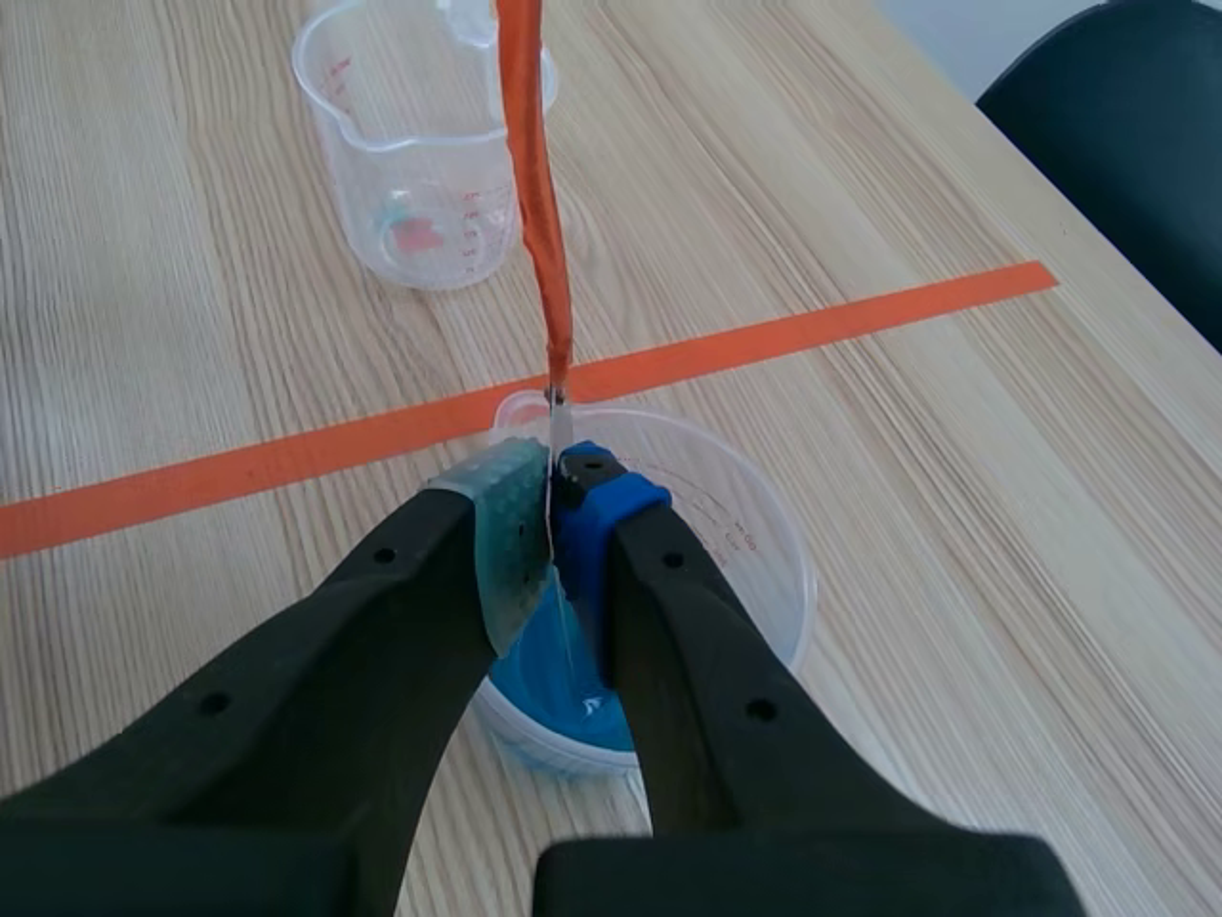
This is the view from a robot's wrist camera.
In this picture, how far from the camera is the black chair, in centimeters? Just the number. 49.3
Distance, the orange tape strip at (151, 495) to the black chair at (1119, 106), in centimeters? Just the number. 60.2
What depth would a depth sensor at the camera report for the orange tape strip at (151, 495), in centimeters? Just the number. 25.7
